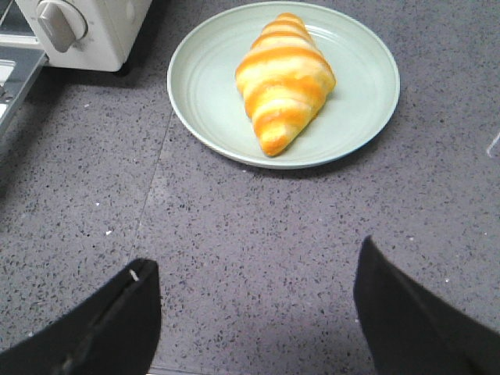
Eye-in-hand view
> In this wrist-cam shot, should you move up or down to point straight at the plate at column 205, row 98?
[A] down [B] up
B
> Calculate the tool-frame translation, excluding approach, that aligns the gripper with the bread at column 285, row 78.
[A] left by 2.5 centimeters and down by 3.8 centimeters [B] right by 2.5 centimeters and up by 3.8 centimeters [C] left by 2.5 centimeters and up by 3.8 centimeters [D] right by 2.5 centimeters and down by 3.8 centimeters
B
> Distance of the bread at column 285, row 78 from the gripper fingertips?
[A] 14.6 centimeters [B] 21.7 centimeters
B
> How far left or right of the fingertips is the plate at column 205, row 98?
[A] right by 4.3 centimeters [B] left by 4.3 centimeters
B
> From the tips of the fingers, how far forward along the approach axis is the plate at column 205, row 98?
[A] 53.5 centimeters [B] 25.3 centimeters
B
